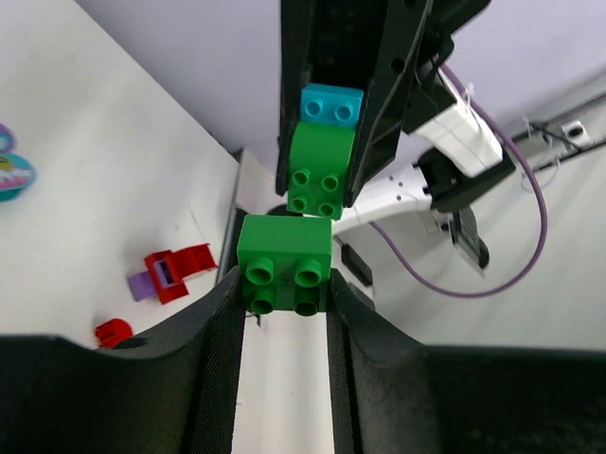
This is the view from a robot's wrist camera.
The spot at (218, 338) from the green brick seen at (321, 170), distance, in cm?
12.0 cm.
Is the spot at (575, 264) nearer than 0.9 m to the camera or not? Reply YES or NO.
NO.
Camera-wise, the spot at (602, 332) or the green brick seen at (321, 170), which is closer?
The green brick seen at (321, 170).
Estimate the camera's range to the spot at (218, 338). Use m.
0.092 m.
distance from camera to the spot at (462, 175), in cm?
52.6 cm.
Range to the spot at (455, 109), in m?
0.384 m.
